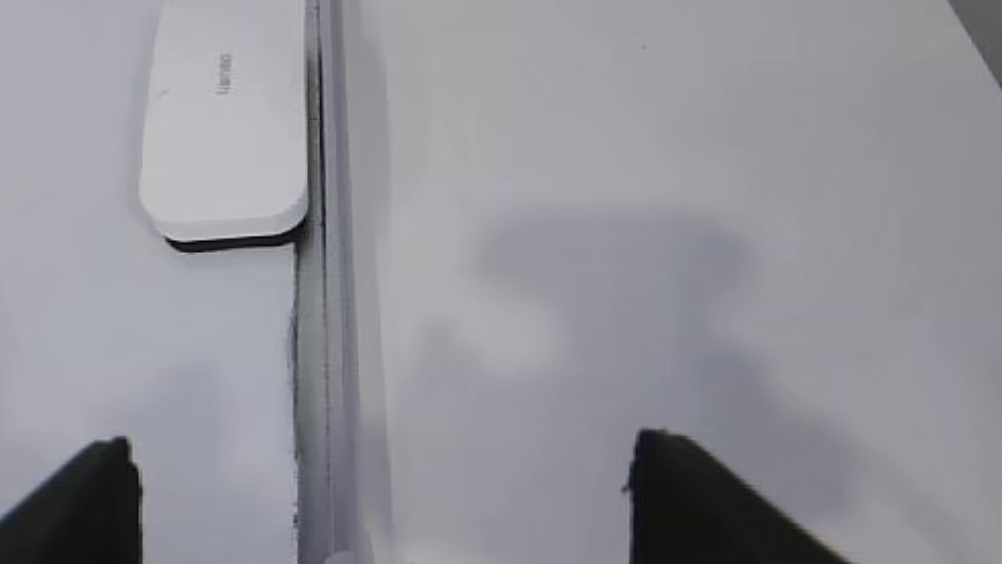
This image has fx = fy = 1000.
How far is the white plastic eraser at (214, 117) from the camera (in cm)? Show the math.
Actual size ≈ 6.1 cm
Endpoints: (145, 117), (306, 117)
Size in pixels = 306 − 145 = 161 px
Depth = focal length × actual size ÷ size in pixels = 1000 × 6.1 ÷ 161 = 37.9 cm
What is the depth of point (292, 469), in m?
0.324
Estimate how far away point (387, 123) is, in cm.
42.7
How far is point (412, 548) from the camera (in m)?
0.317
